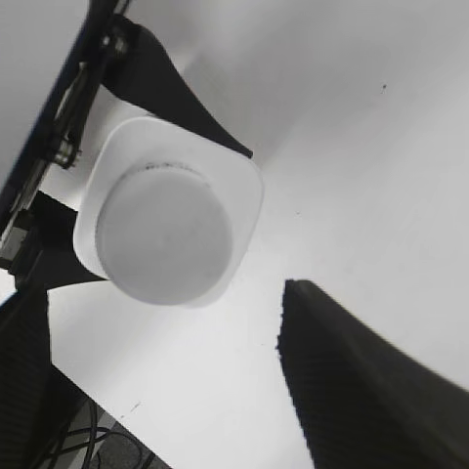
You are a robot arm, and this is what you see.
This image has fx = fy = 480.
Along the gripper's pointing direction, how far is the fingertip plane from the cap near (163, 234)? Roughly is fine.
About 1in along the axis.

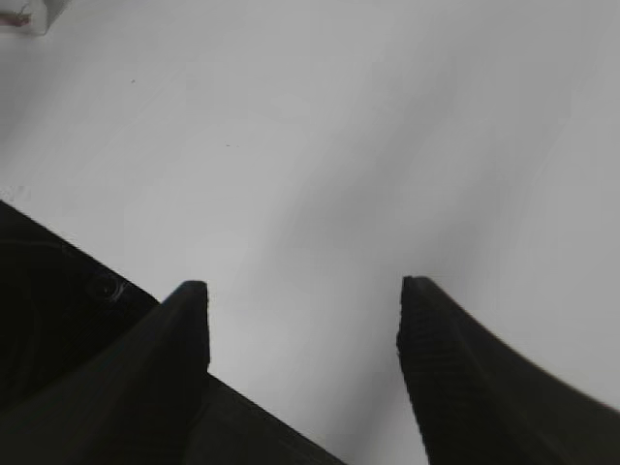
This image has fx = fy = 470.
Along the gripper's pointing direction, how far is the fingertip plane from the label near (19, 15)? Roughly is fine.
About 13in along the axis.

